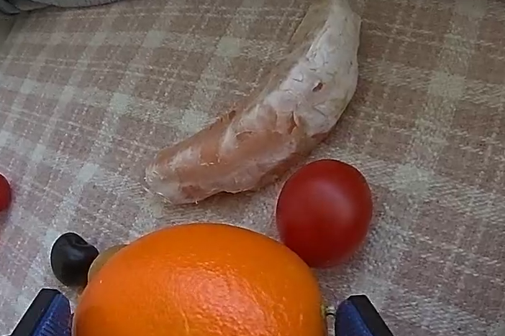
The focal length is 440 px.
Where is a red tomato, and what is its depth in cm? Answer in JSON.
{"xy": [324, 202], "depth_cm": 12.5}
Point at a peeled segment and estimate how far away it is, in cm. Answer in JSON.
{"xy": [257, 141], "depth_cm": 14.8}
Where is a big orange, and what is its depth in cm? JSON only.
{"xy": [201, 328], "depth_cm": 9.6}
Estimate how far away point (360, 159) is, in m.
0.149
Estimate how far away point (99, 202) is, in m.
0.209
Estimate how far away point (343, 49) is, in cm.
14.1
